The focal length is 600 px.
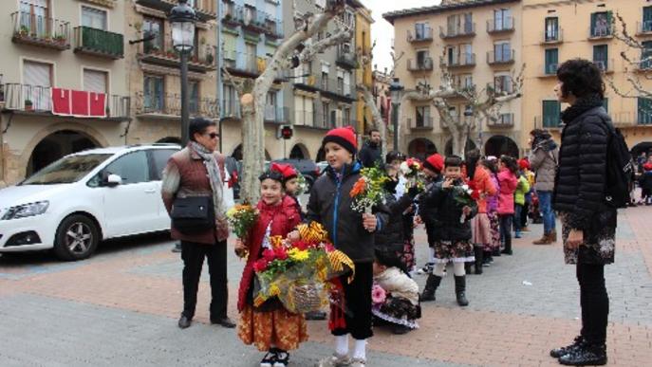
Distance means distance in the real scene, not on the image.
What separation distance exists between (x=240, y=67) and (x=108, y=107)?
10.3 metres

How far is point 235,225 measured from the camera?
453 centimetres

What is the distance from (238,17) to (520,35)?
25030 millimetres

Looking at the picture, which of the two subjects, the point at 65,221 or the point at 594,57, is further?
the point at 594,57

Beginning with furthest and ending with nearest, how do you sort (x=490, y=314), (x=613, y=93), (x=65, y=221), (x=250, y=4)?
(x=613, y=93) → (x=250, y=4) → (x=65, y=221) → (x=490, y=314)

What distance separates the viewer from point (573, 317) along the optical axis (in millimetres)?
5738

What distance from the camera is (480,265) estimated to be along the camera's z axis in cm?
814

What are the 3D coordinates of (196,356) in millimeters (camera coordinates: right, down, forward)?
(-1026, 1373, 4773)

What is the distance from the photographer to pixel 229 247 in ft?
35.6

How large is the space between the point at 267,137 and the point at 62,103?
1469cm

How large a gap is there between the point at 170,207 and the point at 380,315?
2185 millimetres

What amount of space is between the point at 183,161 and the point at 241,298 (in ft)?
5.33

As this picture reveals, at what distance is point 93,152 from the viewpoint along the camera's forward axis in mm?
10305

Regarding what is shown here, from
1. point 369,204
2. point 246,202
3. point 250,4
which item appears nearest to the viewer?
point 369,204

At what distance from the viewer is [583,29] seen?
46312 millimetres

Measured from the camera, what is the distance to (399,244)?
225 inches

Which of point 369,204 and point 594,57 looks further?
point 594,57

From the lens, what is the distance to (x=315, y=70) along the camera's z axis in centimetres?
4300

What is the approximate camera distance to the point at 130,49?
91.5 feet

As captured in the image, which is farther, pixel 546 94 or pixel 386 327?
pixel 546 94

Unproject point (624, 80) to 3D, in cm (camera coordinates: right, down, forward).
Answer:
(2233, -773, 4484)

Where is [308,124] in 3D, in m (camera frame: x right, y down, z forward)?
(-1.18, -4.07, 41.56)

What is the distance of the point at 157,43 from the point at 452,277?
984 inches
